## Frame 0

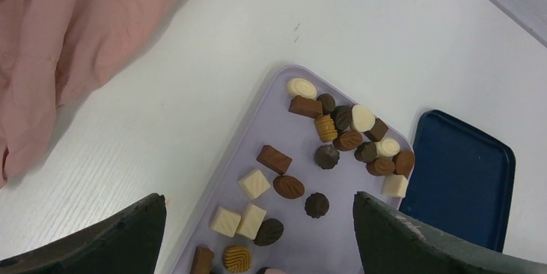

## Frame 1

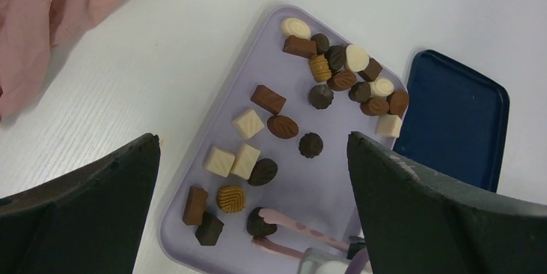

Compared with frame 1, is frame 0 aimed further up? Yes.
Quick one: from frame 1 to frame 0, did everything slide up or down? Down.
